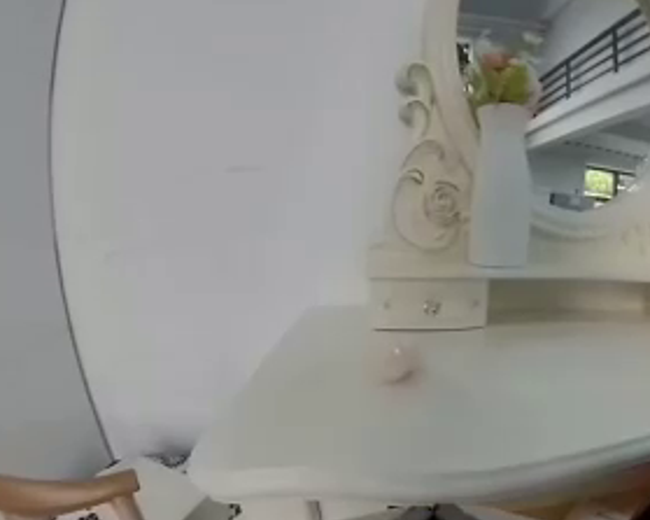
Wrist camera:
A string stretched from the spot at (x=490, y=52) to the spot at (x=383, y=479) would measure 540 millimetres.
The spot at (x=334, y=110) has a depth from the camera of 611 millimetres.
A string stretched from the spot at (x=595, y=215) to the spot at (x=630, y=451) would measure 496 millimetres.
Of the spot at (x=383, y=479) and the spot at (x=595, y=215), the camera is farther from the spot at (x=595, y=215).
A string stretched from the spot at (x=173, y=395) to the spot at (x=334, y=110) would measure 648 millimetres.
